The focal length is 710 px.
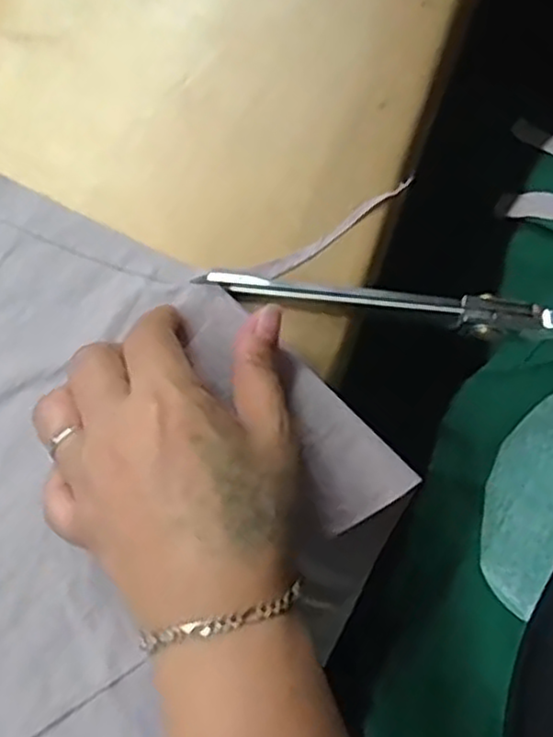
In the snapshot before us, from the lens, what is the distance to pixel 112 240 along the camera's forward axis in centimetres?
31.7

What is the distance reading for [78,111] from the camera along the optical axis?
0.325m

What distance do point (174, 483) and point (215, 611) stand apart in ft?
0.133

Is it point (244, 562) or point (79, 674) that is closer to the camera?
point (244, 562)

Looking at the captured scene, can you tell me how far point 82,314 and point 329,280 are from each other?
10.8 cm

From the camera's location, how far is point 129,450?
24.5 cm

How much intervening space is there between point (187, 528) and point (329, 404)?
8.7 centimetres

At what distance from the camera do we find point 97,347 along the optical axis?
0.275 m

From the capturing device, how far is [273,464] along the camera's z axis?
0.825ft

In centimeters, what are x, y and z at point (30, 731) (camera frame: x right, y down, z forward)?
(-9.2, 13.6, 29.9)

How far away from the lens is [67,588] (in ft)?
0.988

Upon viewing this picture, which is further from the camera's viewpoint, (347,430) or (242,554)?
(347,430)

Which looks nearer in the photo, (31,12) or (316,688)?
(316,688)

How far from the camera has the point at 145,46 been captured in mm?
323

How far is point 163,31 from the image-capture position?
0.322 m

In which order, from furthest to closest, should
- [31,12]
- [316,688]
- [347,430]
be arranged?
[31,12] > [347,430] > [316,688]

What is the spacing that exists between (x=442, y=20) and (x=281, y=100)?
0.090m

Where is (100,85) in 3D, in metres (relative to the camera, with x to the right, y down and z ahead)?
(-0.082, -0.132, 0.325)

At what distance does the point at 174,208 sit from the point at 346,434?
125 millimetres

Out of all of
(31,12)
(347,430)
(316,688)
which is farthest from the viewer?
(31,12)

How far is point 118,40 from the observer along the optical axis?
0.325m

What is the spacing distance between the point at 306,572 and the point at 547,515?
10.2cm

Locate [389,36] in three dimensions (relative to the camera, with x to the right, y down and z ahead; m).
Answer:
(0.053, -0.156, 0.316)
